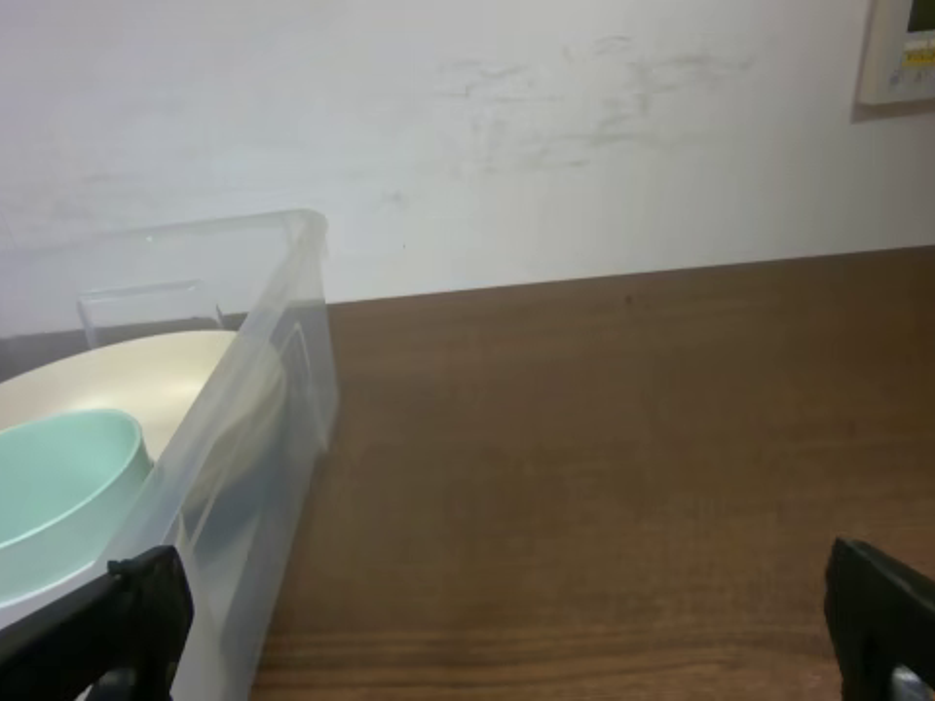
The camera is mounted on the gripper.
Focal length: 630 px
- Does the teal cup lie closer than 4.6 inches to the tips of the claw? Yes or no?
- No.
